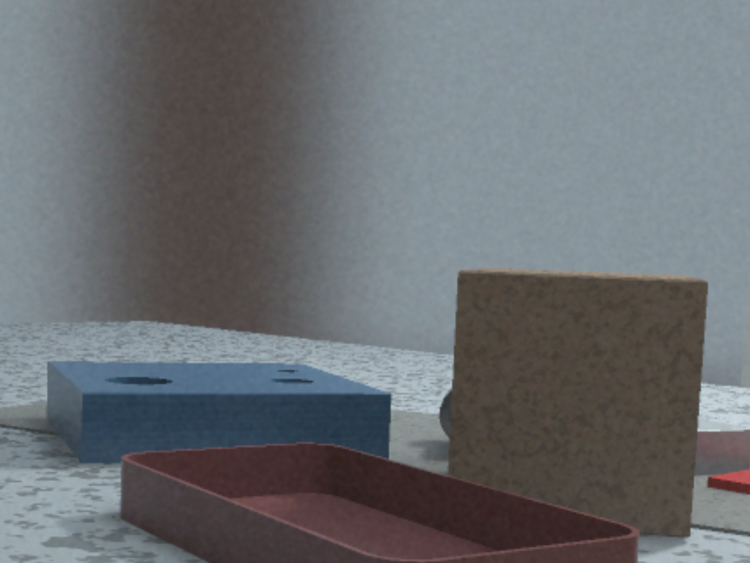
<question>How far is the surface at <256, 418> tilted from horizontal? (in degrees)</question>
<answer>90°</answer>
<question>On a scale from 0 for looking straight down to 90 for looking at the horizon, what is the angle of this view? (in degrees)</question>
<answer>89°</answer>
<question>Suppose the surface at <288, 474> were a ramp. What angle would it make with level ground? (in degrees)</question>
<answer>90°</answer>
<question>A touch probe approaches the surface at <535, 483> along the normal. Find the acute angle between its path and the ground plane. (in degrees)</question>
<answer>0°</answer>
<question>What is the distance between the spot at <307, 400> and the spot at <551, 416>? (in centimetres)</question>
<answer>14.6 centimeters</answer>
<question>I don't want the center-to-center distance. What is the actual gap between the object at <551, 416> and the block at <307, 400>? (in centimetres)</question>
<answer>4.2 centimeters</answer>
